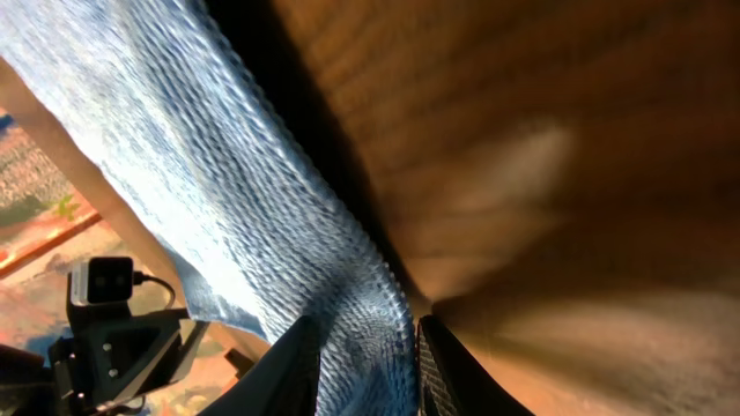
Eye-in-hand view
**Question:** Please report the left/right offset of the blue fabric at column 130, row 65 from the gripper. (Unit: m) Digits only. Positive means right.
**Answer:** -0.07

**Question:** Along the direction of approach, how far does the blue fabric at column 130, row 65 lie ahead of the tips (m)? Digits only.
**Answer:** 0.04

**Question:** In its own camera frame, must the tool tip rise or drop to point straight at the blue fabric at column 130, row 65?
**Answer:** up

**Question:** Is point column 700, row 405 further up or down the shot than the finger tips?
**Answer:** down

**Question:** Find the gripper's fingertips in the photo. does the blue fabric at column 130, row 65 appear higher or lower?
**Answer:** higher

